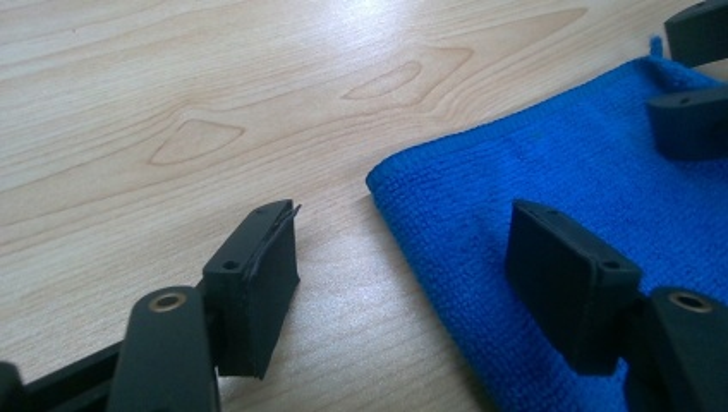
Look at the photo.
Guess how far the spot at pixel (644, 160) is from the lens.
The camera is 4.7 in from the spot at pixel (644, 160).

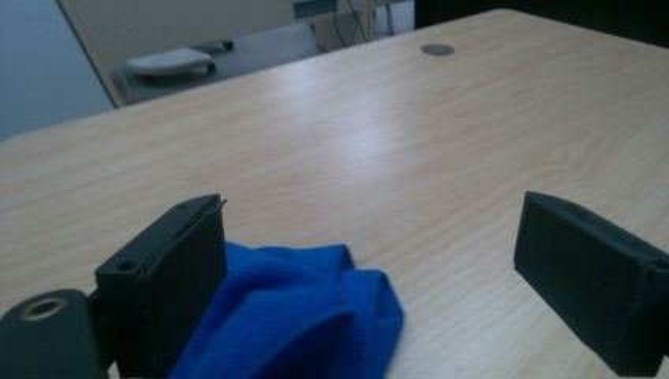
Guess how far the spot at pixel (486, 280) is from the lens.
The camera is 8.6 in from the spot at pixel (486, 280).

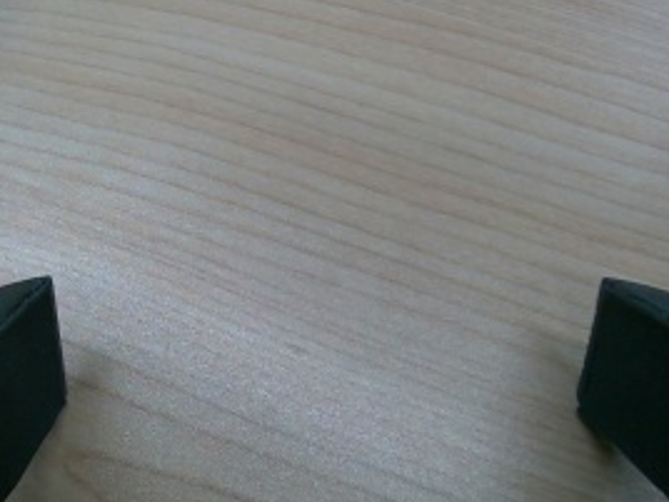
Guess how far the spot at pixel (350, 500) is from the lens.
The camera is 3.5 in from the spot at pixel (350, 500).

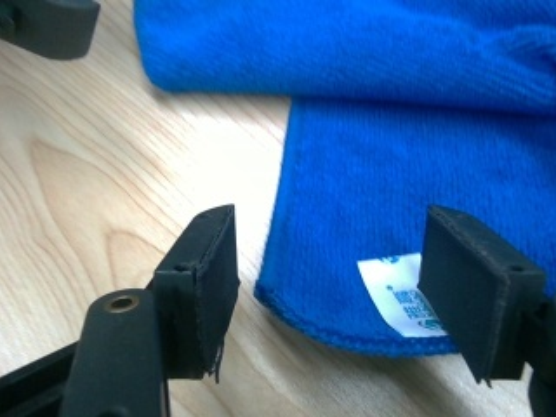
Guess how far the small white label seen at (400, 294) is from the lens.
The camera is 3.6 in from the small white label seen at (400, 294).

